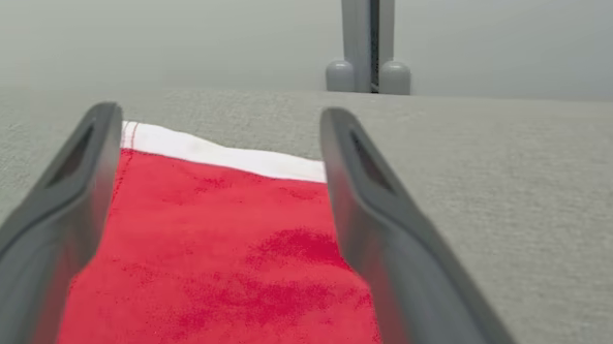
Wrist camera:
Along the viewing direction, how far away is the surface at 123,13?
Relative to the camera, the surface at 123,13 sits at a depth of 27.3 in.
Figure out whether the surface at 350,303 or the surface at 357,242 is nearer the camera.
Comparing the surface at 357,242 with the surface at 350,303, the nearer to the camera is the surface at 357,242.
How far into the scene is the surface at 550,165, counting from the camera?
The camera is separated from the surface at 550,165 by 12.5 in.
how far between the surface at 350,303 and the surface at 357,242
The estimated distance from the surface at 357,242 to the surface at 350,303 is 4.9 in.
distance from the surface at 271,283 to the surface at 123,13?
The direct distance between the surface at 271,283 and the surface at 123,13 works out to 24.3 in.
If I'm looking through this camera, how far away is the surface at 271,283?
From the look of it, the surface at 271,283 is 8.0 in from the camera.
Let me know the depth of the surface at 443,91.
The surface at 443,91 has a depth from the camera of 26.8 in.
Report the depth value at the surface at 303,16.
Measured from the camera, the surface at 303,16 is 25.4 in away.
